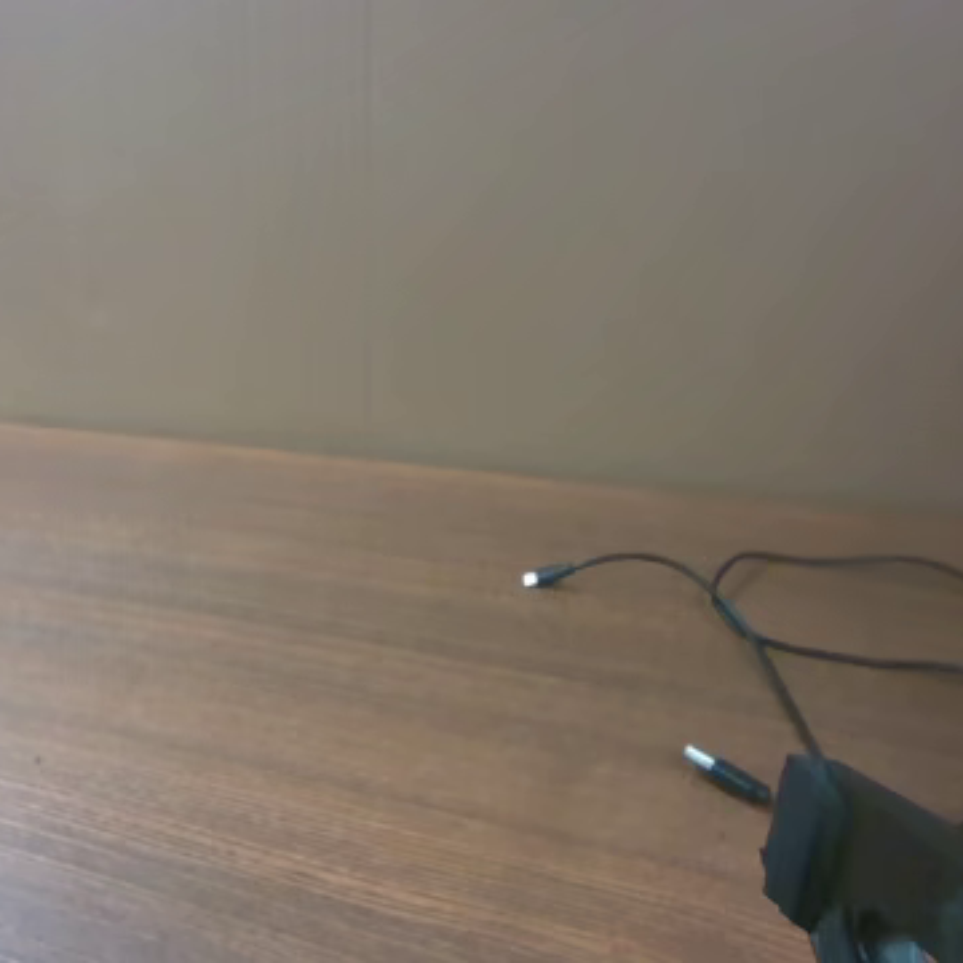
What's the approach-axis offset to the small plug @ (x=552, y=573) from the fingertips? approx. 363 millimetres
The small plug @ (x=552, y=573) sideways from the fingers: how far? right 100 millimetres
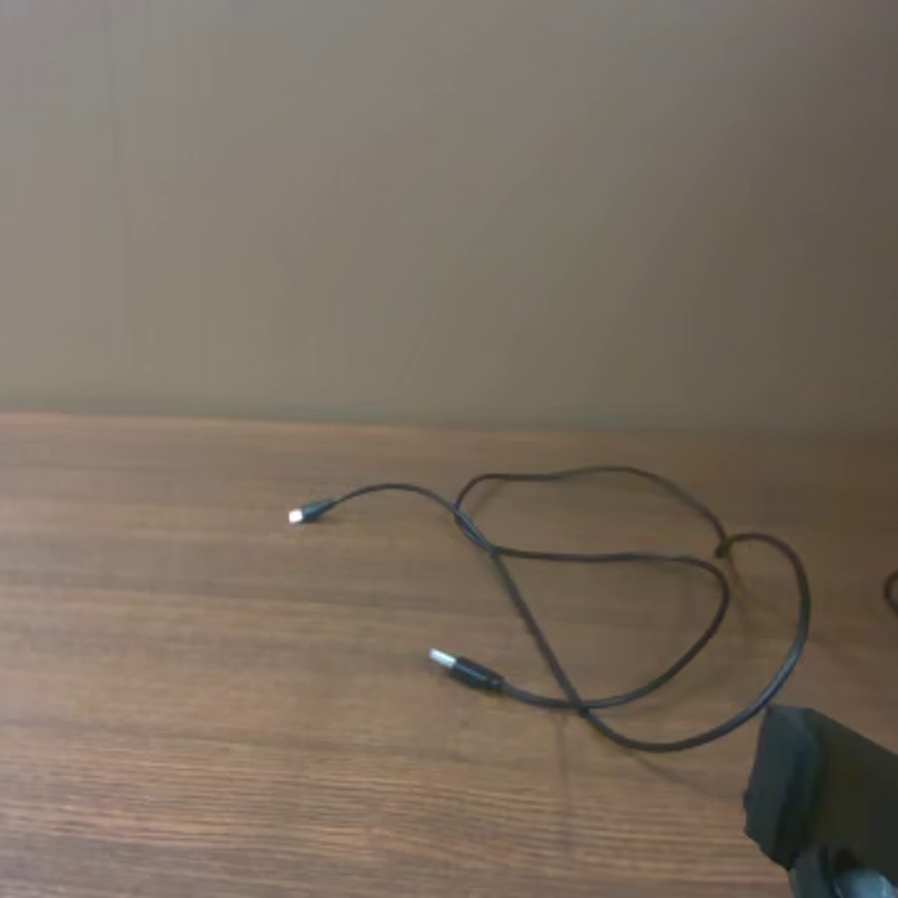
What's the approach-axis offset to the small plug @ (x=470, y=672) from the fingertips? approx. 227 millimetres
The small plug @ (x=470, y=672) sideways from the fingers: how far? right 40 millimetres
